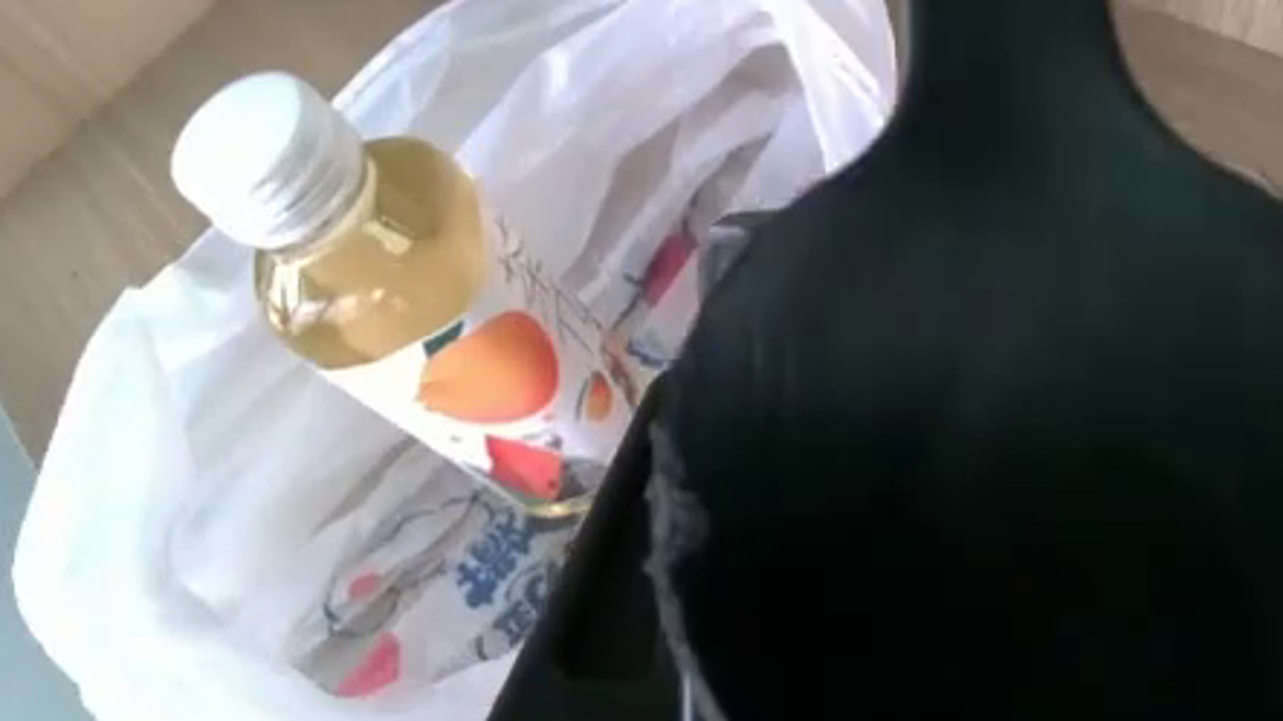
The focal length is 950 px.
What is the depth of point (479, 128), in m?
0.373
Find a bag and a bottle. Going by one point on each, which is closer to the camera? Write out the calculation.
Bag: at (279, 583), depth ≈ 36.6 cm
Bottle: at (409, 296), depth ≈ 24.6 cm
Compare the depths: 24.6 < 36.6
Answer: bottle
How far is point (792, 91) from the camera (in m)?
0.400
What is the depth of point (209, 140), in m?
0.216
